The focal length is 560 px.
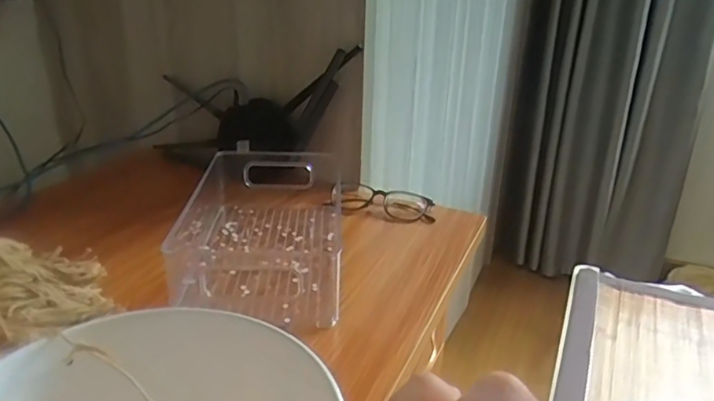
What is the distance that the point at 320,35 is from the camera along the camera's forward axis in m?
0.729

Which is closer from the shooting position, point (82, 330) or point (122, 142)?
point (82, 330)

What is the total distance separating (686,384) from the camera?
0.920 m

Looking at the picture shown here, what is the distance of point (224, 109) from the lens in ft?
2.641

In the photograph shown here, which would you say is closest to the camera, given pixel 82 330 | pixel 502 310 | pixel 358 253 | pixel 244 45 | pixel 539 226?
pixel 82 330

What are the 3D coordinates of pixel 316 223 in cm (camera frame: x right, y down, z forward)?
(-4.9, 2.8, 67.9)

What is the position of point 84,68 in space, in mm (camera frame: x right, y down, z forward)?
(-427, -206, 880)

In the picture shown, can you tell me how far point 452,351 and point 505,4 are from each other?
973 mm

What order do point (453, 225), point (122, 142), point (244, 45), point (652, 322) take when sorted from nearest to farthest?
point (453, 225), point (244, 45), point (122, 142), point (652, 322)

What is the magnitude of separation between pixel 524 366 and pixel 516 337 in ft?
0.299

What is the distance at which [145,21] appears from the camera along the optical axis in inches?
32.71

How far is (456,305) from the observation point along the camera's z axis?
1.676 m

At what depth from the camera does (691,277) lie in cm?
178.8

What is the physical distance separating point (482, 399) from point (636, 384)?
34.82 inches

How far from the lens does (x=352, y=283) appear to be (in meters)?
0.563

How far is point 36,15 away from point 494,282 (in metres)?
1.345

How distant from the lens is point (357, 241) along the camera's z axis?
635mm

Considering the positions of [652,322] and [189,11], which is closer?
[189,11]

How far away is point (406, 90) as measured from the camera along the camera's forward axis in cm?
96.8

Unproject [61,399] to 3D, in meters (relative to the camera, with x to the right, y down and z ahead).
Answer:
(-0.139, 0.094, 0.265)

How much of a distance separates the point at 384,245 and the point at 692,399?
0.623 meters

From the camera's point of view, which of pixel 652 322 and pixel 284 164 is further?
pixel 652 322

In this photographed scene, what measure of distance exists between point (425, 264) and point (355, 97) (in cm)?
28.4
